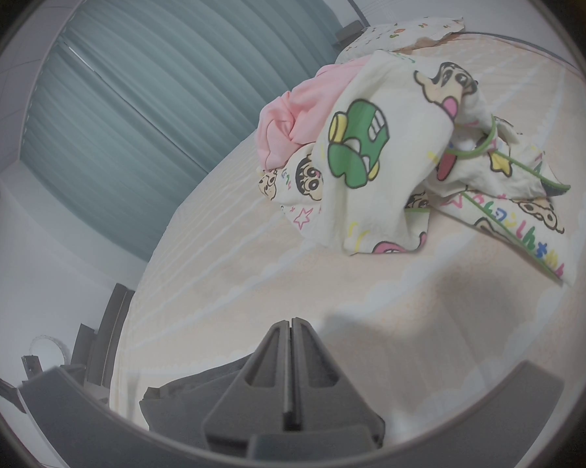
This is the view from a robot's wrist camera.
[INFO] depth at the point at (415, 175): 6 cm
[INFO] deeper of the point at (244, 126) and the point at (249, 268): the point at (244, 126)
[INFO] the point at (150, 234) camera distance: 162 cm
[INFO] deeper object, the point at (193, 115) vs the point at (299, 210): the point at (193, 115)
